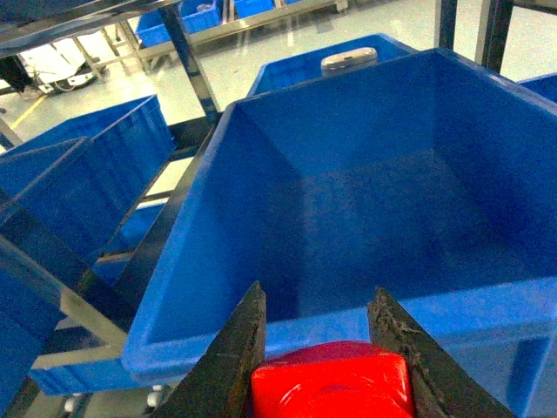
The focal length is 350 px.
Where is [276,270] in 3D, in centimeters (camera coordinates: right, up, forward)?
(-1.2, -7.7, 49.1)

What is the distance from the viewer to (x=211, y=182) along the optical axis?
1.241 feet

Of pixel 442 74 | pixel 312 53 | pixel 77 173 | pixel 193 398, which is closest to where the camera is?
pixel 193 398

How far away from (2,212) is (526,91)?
1.697 ft

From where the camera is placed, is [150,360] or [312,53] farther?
[312,53]

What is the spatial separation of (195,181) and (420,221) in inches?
12.52

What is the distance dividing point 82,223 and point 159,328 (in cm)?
46.4

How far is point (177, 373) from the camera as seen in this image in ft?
0.638

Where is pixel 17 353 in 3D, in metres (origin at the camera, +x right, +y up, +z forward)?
(-0.335, -0.173, 0.433)

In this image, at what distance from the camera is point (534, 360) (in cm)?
19.2

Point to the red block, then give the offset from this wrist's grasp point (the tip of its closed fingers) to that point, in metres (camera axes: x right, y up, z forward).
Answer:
[331, 383], offset (0.000, -0.010, -0.033)

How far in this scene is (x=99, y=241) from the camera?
2.110 feet

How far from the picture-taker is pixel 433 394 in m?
0.062

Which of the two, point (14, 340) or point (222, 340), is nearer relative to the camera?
point (222, 340)

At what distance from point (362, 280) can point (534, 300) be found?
27.9 centimetres

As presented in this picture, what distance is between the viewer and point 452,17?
84.8 centimetres

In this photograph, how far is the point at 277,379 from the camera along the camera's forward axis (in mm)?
72

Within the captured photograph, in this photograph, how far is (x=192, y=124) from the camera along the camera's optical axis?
106.4 centimetres
